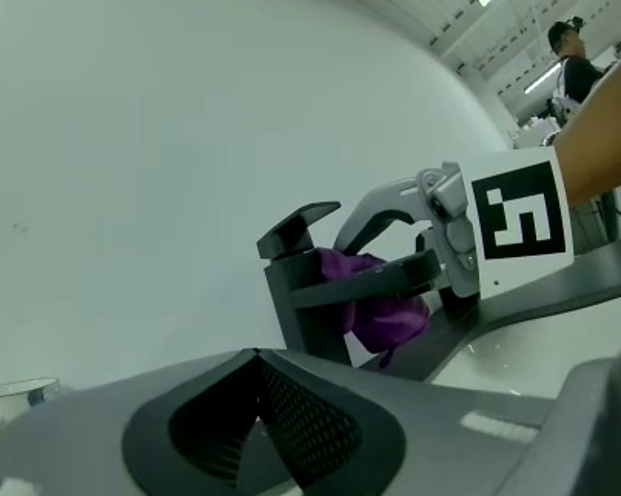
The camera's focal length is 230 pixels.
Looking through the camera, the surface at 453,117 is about 945mm away.
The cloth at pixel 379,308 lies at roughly 207mm from the camera.
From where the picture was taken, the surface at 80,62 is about 189mm away.
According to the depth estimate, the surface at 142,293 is 188mm from the camera.
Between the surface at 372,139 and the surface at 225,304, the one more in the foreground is the surface at 225,304.
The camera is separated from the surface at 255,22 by 435mm.
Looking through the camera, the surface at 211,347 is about 213mm away.
